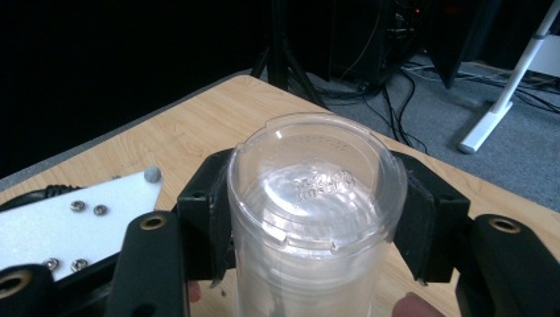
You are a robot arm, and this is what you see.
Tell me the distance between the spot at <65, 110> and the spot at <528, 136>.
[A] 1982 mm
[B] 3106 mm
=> A
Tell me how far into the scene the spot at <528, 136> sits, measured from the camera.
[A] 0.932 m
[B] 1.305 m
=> B
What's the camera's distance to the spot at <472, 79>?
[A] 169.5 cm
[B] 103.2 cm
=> A
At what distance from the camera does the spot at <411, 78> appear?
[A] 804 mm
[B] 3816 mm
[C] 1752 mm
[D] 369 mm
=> C
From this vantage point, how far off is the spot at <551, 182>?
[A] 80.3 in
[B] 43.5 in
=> B
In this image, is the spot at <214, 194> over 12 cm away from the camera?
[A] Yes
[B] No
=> B
